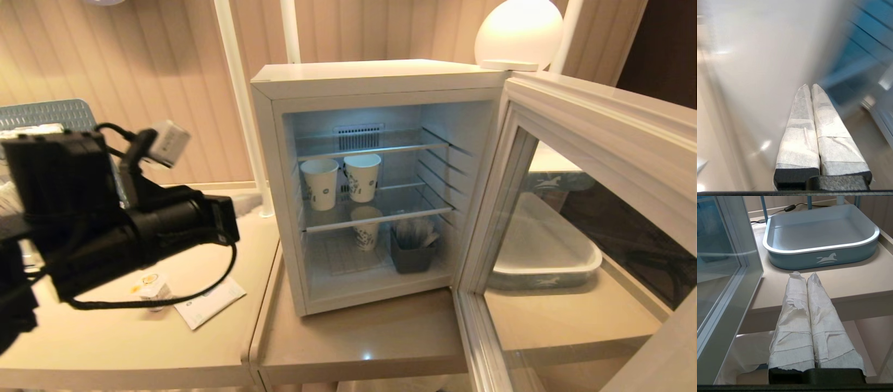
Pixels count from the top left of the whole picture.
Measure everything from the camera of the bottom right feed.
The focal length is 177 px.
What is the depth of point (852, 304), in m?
0.423
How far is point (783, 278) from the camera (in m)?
0.482
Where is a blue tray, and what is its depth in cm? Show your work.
Position in the image: (822, 256)
Edge pixels: (762, 244), (878, 228)
Apparent span = √((878 - 762)² + (244 - 228)²) = 117 px
True span ≈ 33.9 cm
Depth = focal length × true span / apparent span = 177 × 33.9 / 117 = 51.3 cm
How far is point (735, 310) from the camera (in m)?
0.346
